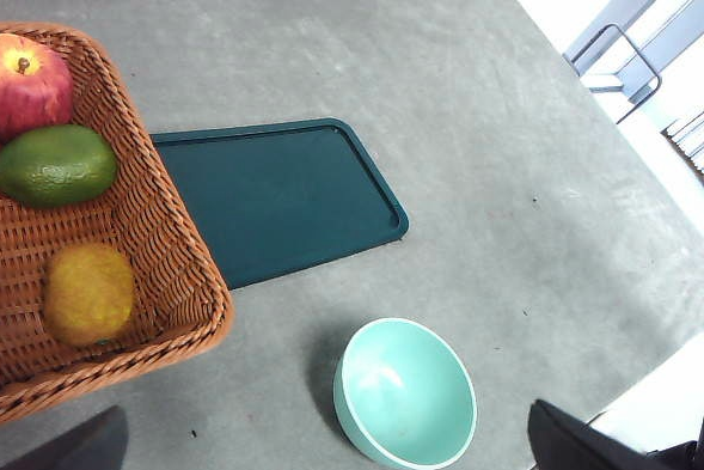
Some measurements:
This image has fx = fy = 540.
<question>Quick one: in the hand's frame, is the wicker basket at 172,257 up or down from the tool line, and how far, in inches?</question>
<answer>1.8 inches down.</answer>
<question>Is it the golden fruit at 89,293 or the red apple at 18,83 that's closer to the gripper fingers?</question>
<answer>The golden fruit.</answer>
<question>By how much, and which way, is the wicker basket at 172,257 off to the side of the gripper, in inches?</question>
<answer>4.5 inches left.</answer>
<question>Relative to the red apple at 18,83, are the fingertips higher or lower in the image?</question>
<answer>Lower.</answer>
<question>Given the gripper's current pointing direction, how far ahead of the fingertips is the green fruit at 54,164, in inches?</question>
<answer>Approximately 10.7 inches.</answer>
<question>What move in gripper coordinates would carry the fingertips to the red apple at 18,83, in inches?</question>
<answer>8.4 inches left / 2.8 inches up / 11.4 inches forward.</answer>
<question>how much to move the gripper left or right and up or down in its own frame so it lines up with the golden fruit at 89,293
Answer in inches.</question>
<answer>6.0 inches left / 2.0 inches down.</answer>
